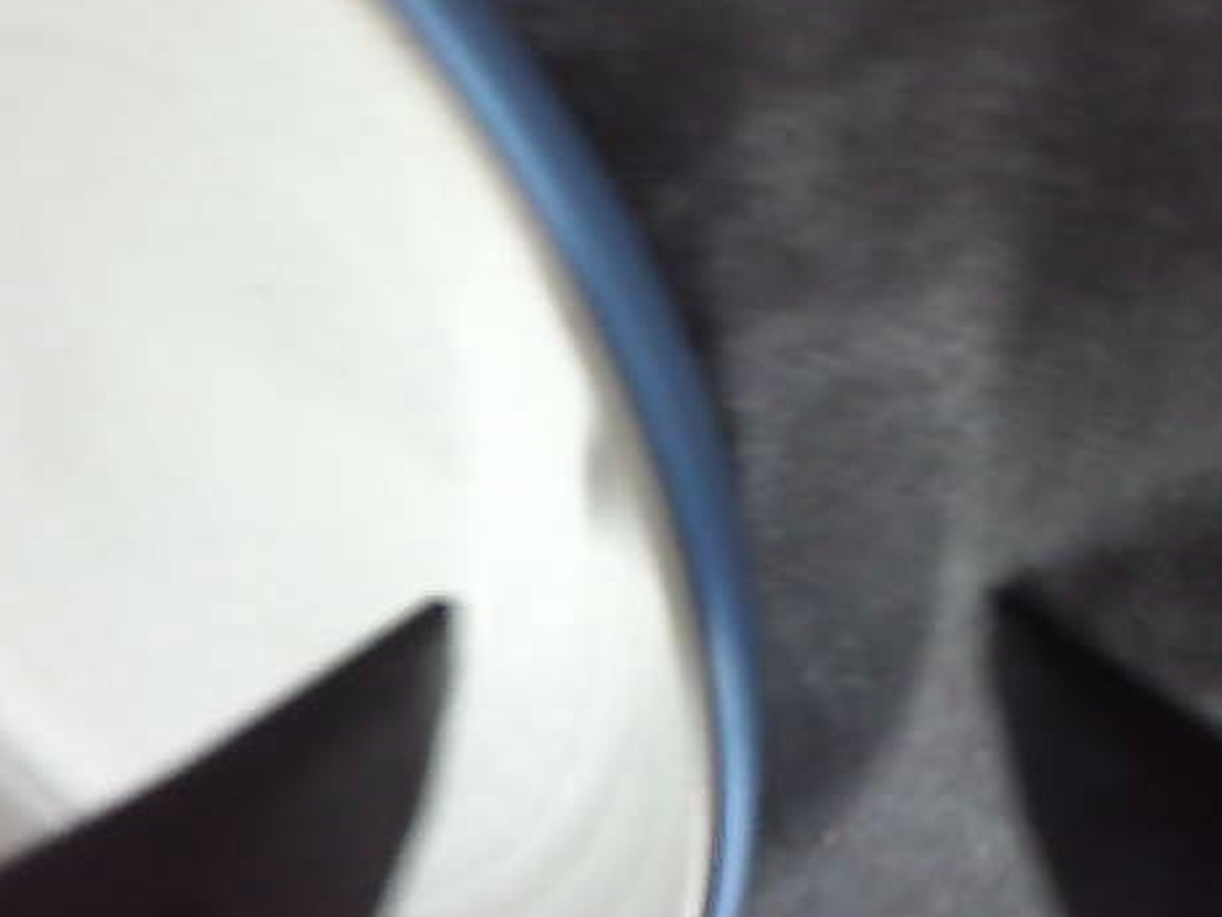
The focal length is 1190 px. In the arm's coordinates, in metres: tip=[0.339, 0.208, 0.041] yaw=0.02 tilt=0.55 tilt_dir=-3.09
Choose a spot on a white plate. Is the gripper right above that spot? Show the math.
White plate: at (174, 299)
Going straight down, the gripper lands at: (760, 604)
Error right in the image: about -0.083 m
Error up in the image: about 0.020 m
Image right, in the arm's axes = (cos(yaw), sin(yaw)) = (cos(0.02), sin(0.02)) = (1.000, 0.020)
Image up, in the arm's axes = (-sin(yaw), cos(yaw)) = (-0.020, 1.000)
Move = error right * image right + error up * image up = -0.083 * (1.000, 0.020) + 0.020 * (-0.020, 1.000) = (-0.083, 0.018) m
Goal = tip + move = (0.339, 0.208) + (-0.083, 0.018) = (0.256, 0.226) m
Length of the move = sqrt((-0.083)^2 + 0.018^2) = 0.085 m
Lined up (within 0.02 m)? 0.085 >= 0.02, so no
